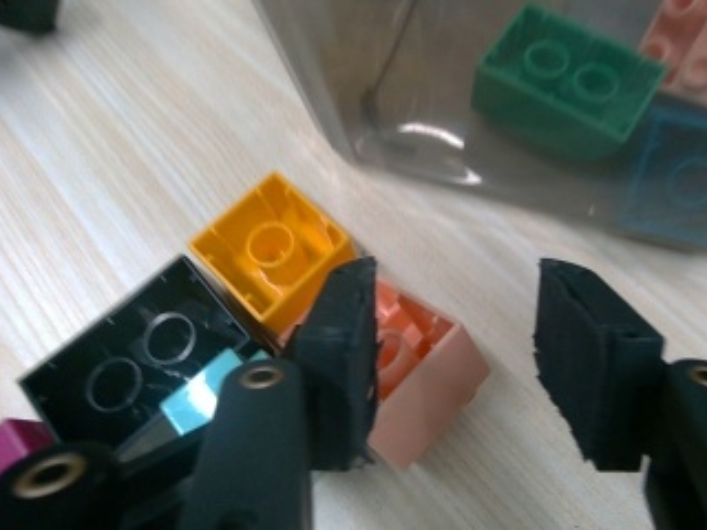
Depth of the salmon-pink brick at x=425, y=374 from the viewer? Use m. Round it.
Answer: 0.10 m.
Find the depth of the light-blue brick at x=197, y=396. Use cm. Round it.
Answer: Somewhere near 10 cm.
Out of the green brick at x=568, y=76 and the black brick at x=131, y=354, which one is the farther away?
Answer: The green brick is further.
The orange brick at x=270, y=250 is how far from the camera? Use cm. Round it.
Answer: The camera is 13 cm from the orange brick at x=270, y=250.
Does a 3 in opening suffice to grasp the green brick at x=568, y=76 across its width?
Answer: Yes.
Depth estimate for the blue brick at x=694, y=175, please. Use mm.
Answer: 128 mm, roughly.
